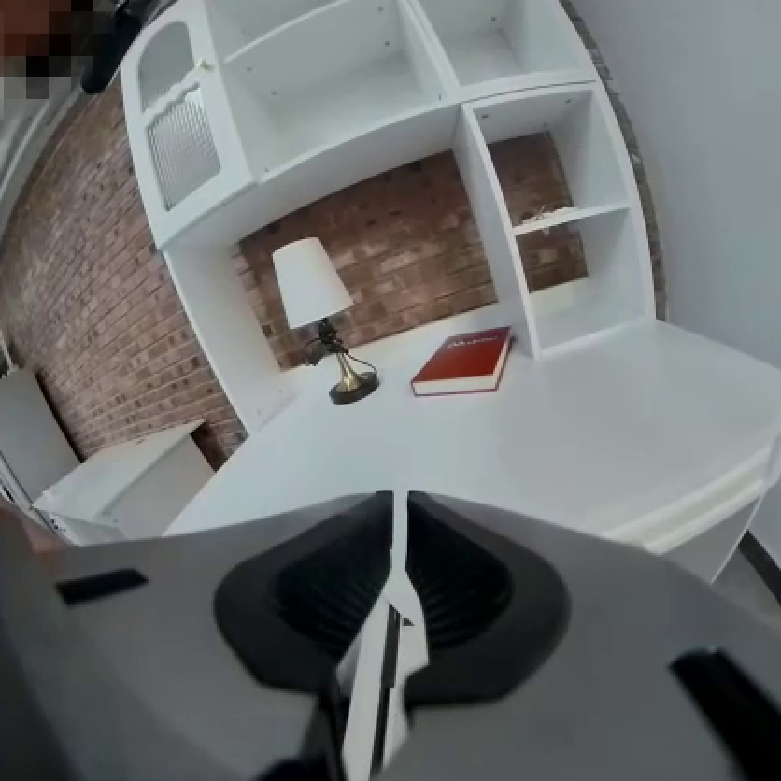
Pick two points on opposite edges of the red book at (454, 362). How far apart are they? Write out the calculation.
Real span ≈ 17.4 cm
Opposite edges: (422, 366), (504, 358)
Span in the image = √((504 - 422)² + (366 - 358)²) = 82 px
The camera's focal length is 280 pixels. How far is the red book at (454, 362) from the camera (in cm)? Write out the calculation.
Distance from the camera = focal length · real span / span in the image = 280 · 17.4 / 82 = 59.4 cm
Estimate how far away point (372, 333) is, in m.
0.866
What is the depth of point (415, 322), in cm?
84.4
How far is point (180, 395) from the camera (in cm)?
101.6
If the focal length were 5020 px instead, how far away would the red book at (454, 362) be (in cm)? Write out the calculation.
Distance from the camera = focal length · real span / span in the image = 5020 · 17.4 / 82 = 1065.2 cm
